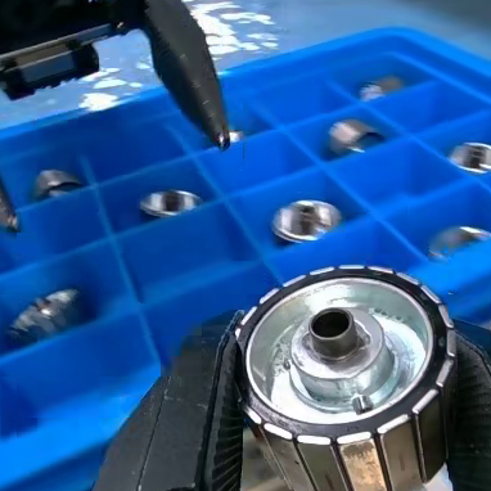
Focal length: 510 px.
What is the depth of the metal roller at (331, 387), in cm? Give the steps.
Actual size ≈ 3.3 cm
Edge pixels: (241, 387), (450, 387)
Size in pixels = 450 - 241 = 209 px
Distance from the camera = focal length · actual size / size in pixels = 510 · 3.3 / 209 = 8.1 cm
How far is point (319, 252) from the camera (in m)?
0.22
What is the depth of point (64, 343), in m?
0.19
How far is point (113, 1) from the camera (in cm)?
18.2
